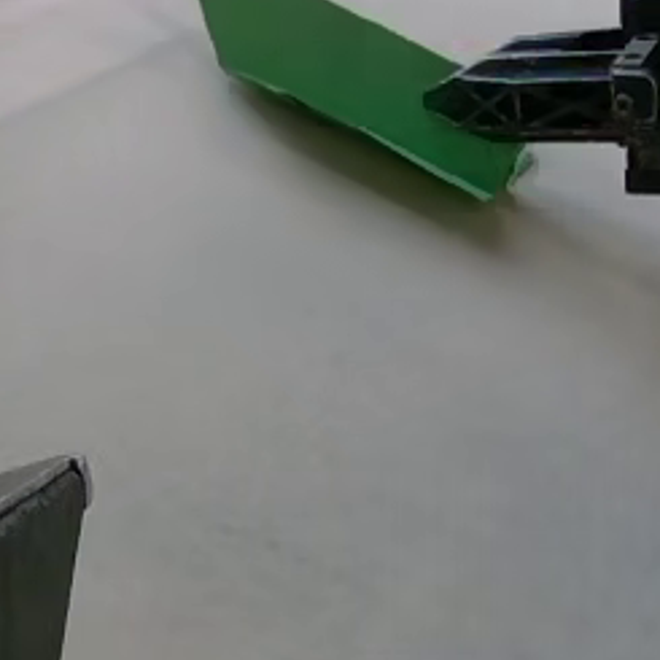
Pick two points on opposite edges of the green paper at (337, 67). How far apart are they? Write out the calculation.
Actual span: about 3.2 cm
Endpoints: (316, 111), (362, 19)
Apparent span = sqrt((362 - 316)^2 + (111 - 19)^2) = 103 px
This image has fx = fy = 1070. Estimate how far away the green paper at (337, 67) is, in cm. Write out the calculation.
Depth = focal length * actual span / apparent span = 1070 * 3.2 / 103 = 33.2 cm
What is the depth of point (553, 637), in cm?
23.1
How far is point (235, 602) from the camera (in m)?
0.21
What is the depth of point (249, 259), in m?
0.29
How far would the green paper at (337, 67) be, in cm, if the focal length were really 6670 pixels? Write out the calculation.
Depth = focal length * actual span / apparent span = 6670 * 3.2 / 103 = 207.2 cm
